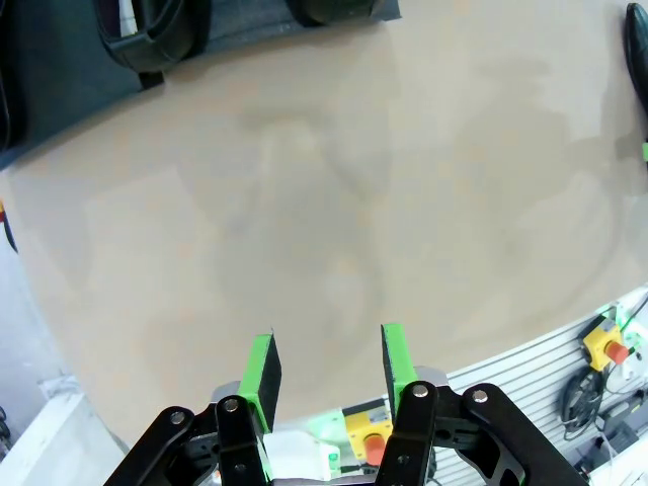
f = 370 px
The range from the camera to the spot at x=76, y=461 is 108.0 centimeters.
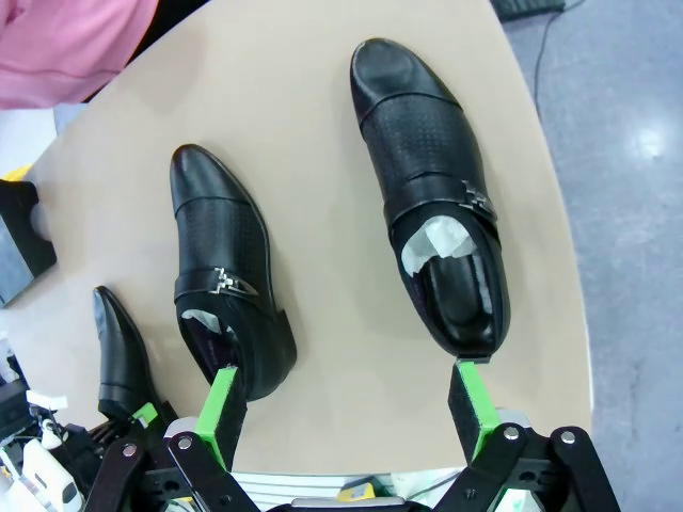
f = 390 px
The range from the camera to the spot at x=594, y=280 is 106.5 centimeters.
